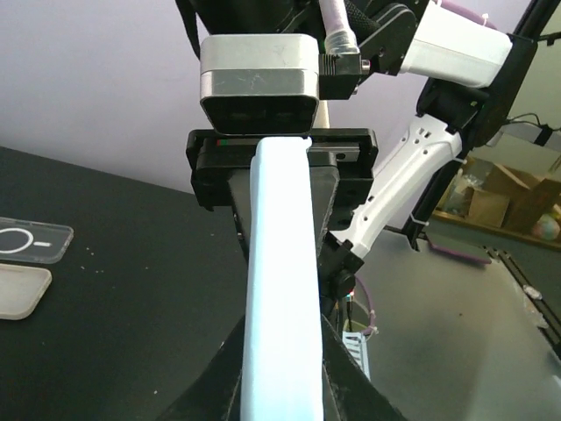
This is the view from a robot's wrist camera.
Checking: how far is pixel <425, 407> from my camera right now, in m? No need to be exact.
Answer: 0.45 metres.
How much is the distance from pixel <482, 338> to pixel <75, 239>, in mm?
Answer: 694 millimetres.
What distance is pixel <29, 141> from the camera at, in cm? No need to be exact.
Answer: 74 centimetres.
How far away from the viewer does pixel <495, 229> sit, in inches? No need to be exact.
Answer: 120 inches.
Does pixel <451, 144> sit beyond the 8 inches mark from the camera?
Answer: Yes.
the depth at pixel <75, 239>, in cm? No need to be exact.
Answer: 53 centimetres.
